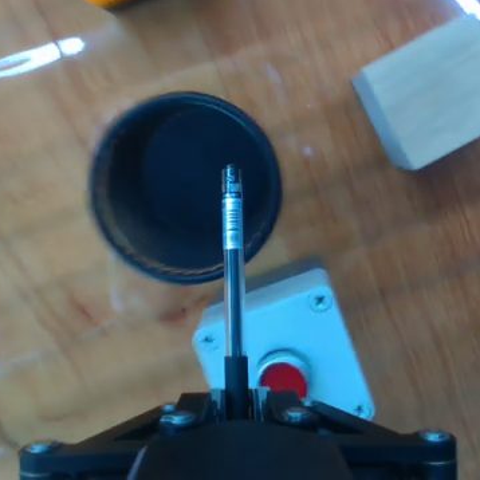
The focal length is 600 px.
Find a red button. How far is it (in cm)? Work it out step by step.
Position in the image: (282, 378)
Edges: (263, 372), (305, 383)
Apparent size = sqrt((305 - 263)^2 + (383 - 372)^2) = 43 px
Actual size ≈ 2.1 cm
Distance from the camera = focal length * actual size / apparent size = 600 * 2.1 / 43 = 29.3 cm
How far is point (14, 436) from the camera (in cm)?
40.6
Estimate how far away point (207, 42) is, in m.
0.357
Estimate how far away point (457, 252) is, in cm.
37.3
